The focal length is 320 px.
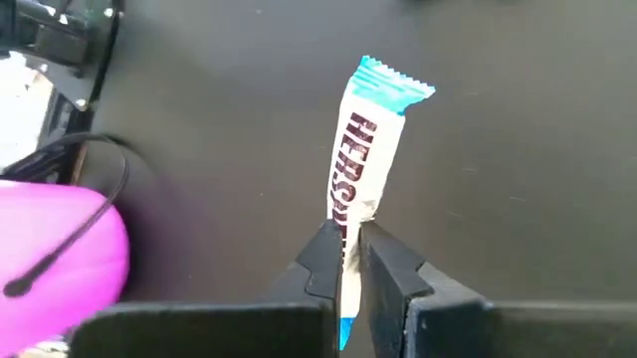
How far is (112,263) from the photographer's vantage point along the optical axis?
0.321 m

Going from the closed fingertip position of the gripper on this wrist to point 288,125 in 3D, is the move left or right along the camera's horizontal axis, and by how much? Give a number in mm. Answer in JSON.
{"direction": "left", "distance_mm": 40}

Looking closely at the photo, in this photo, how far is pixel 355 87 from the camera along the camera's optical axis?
92 mm

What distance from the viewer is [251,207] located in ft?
0.901

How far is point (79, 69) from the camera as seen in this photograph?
36.5 cm

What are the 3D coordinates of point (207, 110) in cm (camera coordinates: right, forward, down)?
(-10.9, 29.7, -6.3)

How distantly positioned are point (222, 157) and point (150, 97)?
121 millimetres

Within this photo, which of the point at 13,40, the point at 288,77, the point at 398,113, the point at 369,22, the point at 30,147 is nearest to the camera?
the point at 398,113

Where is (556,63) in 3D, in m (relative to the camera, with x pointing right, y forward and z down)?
(0.128, 0.176, -0.064)

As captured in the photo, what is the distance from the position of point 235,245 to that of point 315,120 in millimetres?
130

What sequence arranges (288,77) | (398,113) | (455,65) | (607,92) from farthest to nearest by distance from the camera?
(288,77) > (455,65) > (607,92) > (398,113)

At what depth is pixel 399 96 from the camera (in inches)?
3.40

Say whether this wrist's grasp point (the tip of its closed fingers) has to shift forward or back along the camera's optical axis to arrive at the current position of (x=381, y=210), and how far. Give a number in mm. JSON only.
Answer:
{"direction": "forward", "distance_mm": 113}

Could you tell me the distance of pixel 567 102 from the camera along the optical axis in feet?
0.571

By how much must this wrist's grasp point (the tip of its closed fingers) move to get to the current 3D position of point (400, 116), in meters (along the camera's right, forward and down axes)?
(0.010, -0.023, -0.035)

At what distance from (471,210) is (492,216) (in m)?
0.012

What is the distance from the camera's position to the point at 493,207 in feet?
0.624

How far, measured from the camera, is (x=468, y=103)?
0.646 ft

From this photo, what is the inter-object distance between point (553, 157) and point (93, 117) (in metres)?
0.457

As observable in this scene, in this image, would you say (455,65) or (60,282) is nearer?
(455,65)

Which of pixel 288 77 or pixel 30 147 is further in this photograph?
pixel 30 147

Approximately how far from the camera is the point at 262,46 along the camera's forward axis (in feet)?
0.884

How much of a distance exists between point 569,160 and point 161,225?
343 mm

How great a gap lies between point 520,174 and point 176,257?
30.3cm

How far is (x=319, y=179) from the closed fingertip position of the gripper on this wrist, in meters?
0.137

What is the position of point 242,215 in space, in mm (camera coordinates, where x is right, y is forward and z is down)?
(-72, 279, 31)

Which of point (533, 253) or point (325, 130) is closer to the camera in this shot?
point (533, 253)
